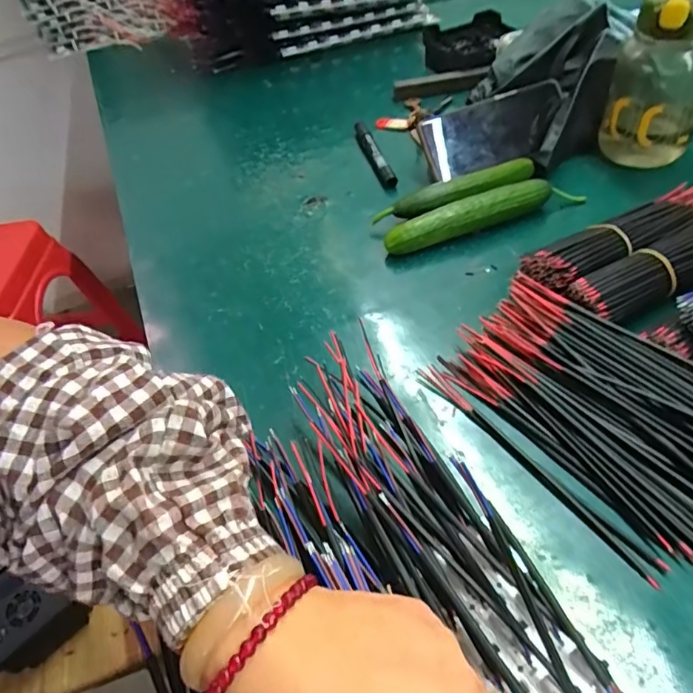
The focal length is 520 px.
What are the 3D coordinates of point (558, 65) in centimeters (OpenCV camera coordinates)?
(23.0, -30.6, 56.6)

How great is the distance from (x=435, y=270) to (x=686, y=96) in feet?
0.964

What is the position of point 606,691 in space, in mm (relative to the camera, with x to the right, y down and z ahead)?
(126, 167, 252)

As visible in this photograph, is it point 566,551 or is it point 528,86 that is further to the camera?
point 528,86

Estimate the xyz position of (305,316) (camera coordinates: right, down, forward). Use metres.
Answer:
(-0.035, -0.025, 0.445)

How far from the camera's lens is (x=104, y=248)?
145.7 cm

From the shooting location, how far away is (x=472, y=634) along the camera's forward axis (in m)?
0.258

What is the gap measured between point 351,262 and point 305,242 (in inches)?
2.23

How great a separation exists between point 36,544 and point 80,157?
1.213 meters

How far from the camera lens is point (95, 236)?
4.648 feet

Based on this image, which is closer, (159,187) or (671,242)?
(671,242)

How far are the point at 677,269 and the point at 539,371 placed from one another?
0.483 ft

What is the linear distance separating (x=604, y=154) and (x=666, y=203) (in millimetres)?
149

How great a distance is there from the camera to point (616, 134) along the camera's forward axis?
544 mm

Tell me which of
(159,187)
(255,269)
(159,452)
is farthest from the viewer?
(159,187)

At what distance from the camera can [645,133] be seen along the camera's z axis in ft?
1.697

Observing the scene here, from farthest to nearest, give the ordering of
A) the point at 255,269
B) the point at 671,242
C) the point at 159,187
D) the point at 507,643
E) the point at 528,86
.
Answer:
the point at 159,187
the point at 528,86
the point at 255,269
the point at 671,242
the point at 507,643

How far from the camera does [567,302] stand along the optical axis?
1.306 ft

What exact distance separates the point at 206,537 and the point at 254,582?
28 millimetres

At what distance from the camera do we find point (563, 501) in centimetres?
32.3

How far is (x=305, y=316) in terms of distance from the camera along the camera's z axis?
1.460 feet

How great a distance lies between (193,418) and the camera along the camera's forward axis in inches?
9.38

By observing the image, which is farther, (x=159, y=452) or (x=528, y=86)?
(x=528, y=86)
